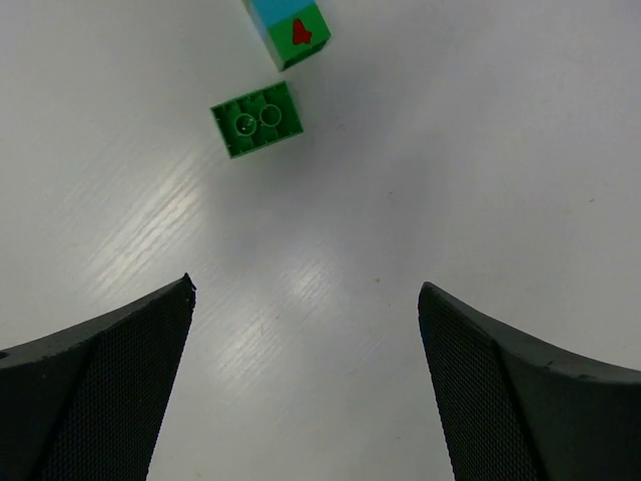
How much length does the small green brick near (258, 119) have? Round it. Around 2 in
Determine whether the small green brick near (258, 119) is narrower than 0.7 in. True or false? False
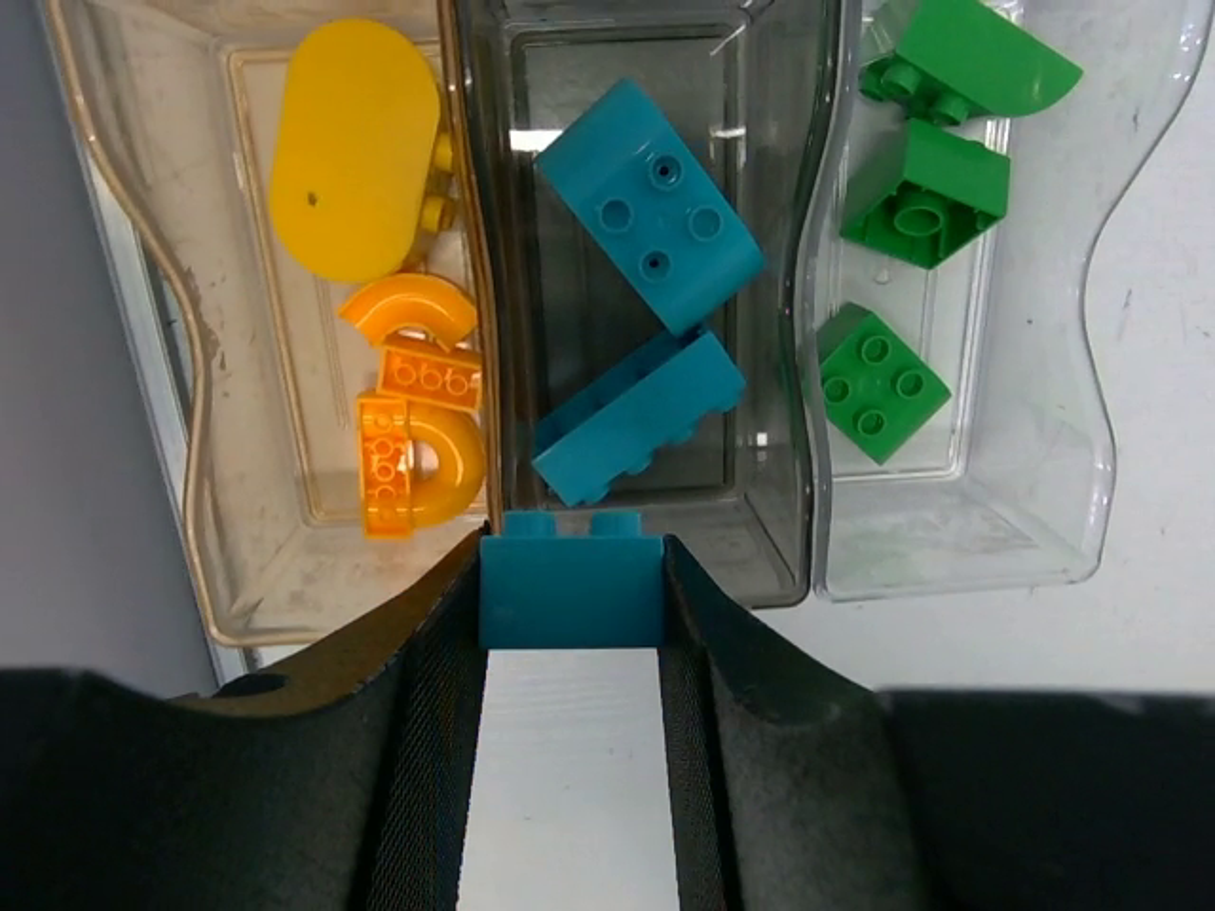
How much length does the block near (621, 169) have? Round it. Around 2 in
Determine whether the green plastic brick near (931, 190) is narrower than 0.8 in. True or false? False
